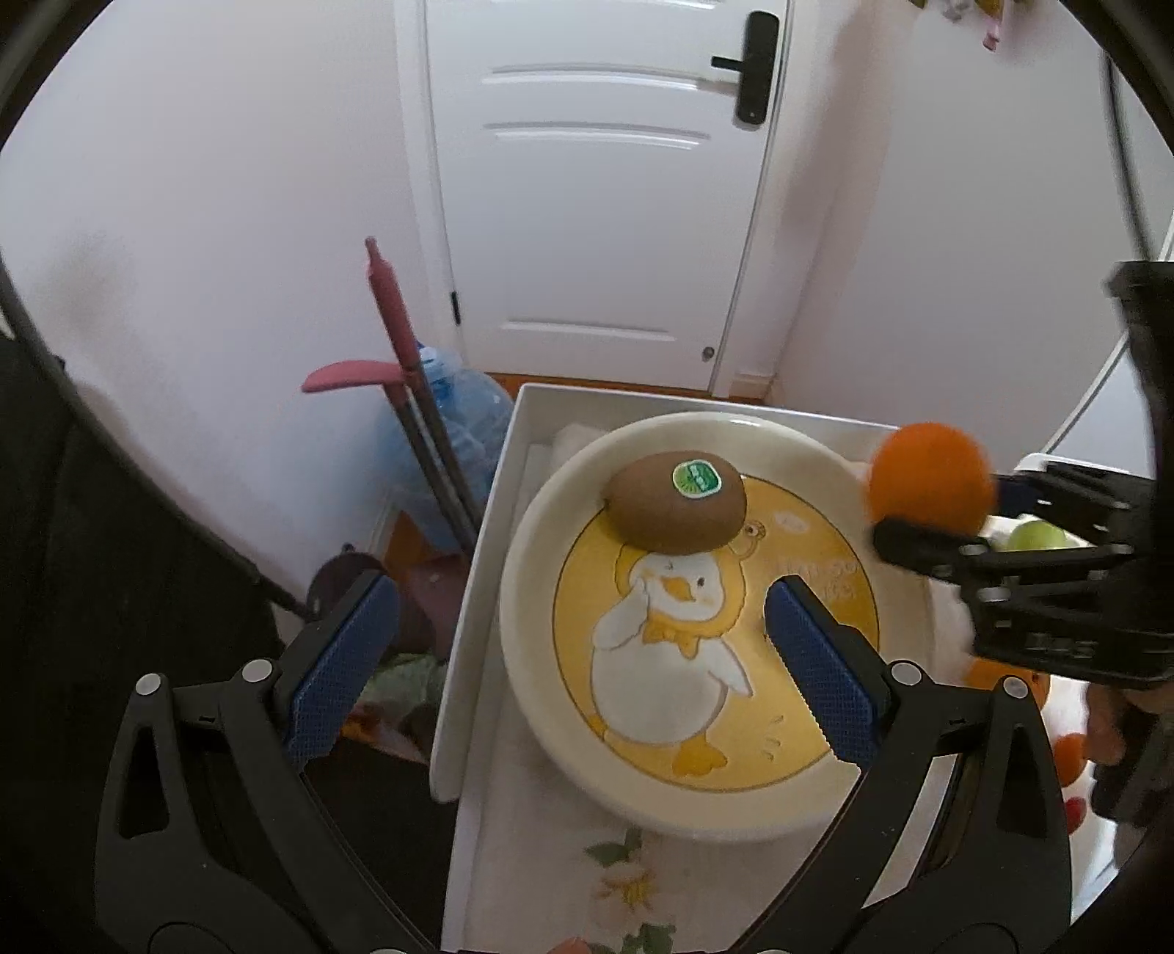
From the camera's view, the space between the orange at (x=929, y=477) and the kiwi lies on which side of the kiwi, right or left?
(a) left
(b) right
(b) right
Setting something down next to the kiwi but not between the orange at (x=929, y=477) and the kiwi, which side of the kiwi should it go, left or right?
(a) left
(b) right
(a) left
